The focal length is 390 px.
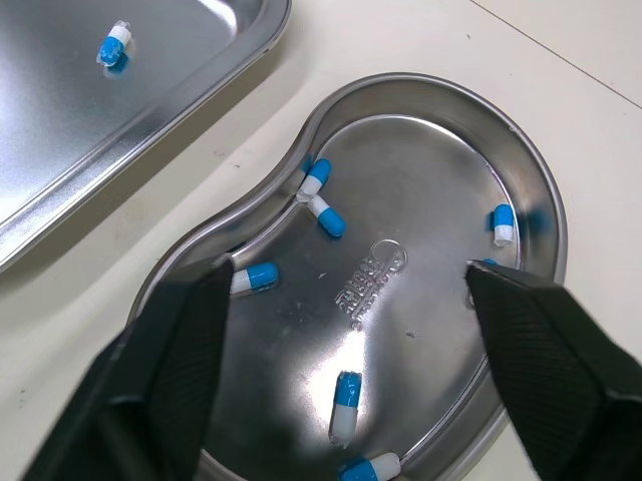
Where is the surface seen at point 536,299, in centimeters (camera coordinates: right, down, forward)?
(4.0, 1.1, 7.2)

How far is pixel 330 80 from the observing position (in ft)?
0.631

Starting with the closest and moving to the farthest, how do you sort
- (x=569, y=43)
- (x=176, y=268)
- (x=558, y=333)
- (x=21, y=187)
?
(x=558, y=333), (x=176, y=268), (x=21, y=187), (x=569, y=43)

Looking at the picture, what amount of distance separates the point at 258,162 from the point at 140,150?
1.94 inches

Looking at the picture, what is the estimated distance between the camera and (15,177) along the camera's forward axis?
0.155m

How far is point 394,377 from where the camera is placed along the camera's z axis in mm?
151

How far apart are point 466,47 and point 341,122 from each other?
10.9 centimetres

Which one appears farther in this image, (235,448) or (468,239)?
(468,239)

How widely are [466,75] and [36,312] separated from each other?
0.756 feet

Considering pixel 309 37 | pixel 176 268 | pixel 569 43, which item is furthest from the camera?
pixel 569 43

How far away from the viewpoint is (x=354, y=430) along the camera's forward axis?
0.455 feet

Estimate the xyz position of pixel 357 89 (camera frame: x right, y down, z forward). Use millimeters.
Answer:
(15, -62, 159)

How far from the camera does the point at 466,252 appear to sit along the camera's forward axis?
6.87 inches

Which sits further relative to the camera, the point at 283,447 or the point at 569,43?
the point at 569,43

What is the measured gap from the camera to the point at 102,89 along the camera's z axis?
17.8cm

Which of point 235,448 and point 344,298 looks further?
point 344,298

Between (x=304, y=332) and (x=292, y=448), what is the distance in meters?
0.040

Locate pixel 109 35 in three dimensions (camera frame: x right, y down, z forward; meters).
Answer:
(-0.096, -0.094, 0.175)

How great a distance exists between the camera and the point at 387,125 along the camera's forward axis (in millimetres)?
181

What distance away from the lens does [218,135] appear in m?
0.172

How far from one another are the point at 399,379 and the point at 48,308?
13.3 centimetres

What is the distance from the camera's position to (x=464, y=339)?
160mm

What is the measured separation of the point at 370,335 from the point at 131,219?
105mm
